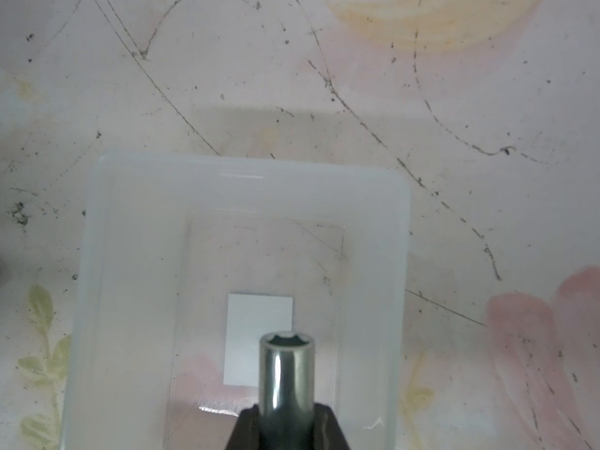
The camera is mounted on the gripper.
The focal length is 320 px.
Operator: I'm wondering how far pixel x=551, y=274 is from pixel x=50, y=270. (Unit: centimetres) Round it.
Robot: about 28 cm
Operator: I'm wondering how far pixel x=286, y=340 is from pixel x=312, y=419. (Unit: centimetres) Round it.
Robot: about 2 cm
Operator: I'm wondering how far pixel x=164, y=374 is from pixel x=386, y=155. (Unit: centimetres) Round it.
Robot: about 17 cm
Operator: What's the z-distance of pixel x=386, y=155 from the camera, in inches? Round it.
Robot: about 7 in
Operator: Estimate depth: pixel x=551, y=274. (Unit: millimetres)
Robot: about 179 mm
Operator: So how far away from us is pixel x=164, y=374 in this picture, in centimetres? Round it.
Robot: about 17 cm
